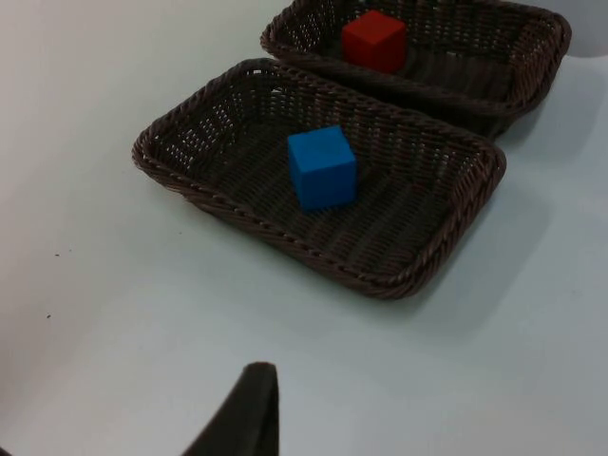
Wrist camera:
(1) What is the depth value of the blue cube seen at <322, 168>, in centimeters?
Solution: approximately 48.6 centimeters
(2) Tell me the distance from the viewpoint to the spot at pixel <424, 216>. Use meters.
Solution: approximately 0.511 meters
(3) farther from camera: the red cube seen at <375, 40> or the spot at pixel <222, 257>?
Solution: the red cube seen at <375, 40>
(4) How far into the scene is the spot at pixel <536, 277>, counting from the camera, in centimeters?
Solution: approximately 47.8 centimeters
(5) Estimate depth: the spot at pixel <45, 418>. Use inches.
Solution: approximately 16.4 inches
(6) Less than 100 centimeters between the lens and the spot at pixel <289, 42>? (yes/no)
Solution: yes
